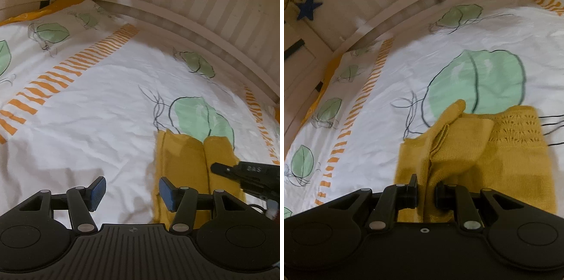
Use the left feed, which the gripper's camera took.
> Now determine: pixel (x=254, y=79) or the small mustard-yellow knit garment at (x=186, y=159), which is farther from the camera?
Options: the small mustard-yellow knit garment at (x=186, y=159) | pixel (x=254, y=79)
pixel (x=254, y=79)
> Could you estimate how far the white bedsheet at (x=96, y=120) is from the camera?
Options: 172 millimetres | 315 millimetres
315 millimetres
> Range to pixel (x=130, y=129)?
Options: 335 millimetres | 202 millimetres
335 millimetres
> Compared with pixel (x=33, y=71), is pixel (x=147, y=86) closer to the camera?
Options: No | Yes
No
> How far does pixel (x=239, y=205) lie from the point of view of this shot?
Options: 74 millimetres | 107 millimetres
74 millimetres
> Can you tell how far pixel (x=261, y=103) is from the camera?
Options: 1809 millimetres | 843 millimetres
843 millimetres
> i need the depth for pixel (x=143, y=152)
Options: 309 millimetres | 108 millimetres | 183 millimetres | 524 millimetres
309 millimetres
